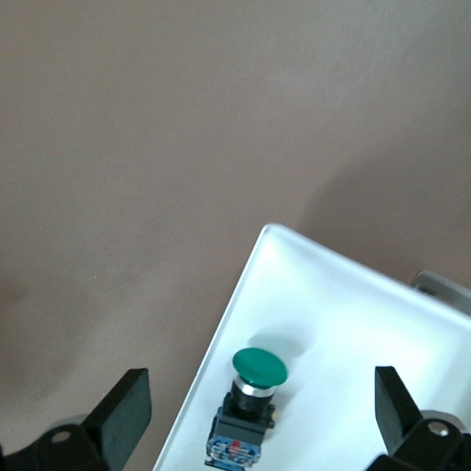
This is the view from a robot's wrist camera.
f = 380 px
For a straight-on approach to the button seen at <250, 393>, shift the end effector 0.01 metres left and 0.05 metres down.
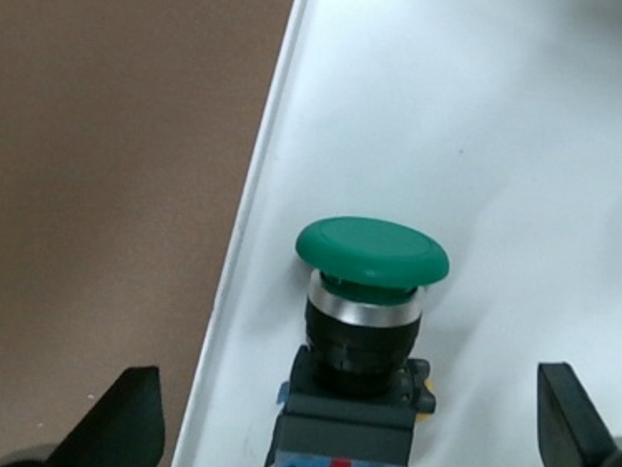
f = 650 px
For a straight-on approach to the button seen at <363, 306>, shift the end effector 0.00 metres right and 0.02 metres up.
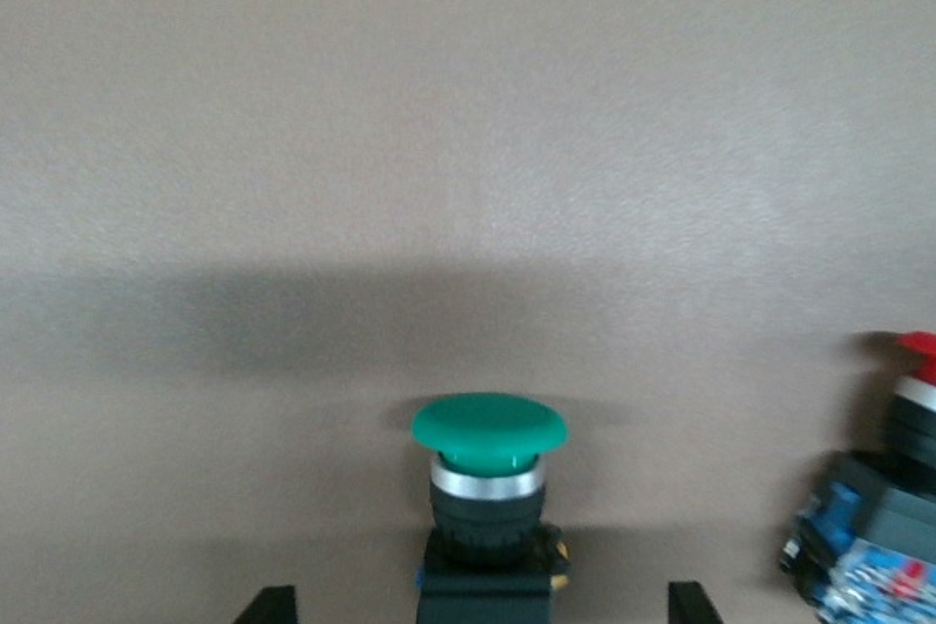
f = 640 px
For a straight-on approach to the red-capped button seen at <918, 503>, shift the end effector 0.11 metres right and 0.03 metres up.
